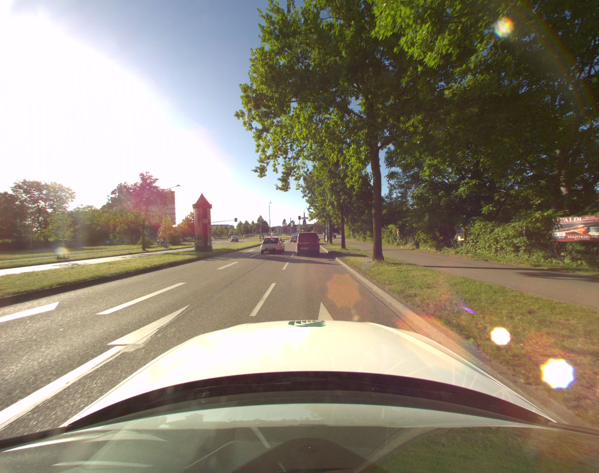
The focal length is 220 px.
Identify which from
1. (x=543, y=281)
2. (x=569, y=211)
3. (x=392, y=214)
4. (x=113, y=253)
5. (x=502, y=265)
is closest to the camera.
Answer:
(x=543, y=281)

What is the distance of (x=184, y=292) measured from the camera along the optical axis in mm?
6241

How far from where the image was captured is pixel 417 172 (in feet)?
22.6

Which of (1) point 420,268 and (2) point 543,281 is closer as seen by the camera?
(2) point 543,281

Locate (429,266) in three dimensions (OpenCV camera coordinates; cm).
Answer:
(529, 128, 940)

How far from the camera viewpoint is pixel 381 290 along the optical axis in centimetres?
579

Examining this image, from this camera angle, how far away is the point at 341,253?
53.4ft

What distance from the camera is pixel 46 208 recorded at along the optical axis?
67409mm

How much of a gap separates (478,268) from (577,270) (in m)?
2.34

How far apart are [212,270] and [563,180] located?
15.7 m

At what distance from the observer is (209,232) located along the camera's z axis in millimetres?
20629

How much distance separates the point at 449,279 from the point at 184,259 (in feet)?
44.0

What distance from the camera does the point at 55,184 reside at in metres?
68.2

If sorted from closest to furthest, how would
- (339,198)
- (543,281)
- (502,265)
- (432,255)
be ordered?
1. (543,281)
2. (502,265)
3. (432,255)
4. (339,198)

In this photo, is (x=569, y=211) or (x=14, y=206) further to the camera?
(x=14, y=206)

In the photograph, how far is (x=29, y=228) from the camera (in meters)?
64.0

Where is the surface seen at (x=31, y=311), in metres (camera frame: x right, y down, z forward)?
(-5.80, 1.61, 4.77)

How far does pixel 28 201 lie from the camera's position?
61148mm

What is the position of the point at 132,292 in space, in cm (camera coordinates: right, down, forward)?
(-483, 160, 633)

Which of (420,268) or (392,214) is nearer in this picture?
(420,268)

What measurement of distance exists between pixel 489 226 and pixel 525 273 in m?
4.43

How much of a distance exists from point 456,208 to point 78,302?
54.3ft

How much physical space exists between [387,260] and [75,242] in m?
89.2
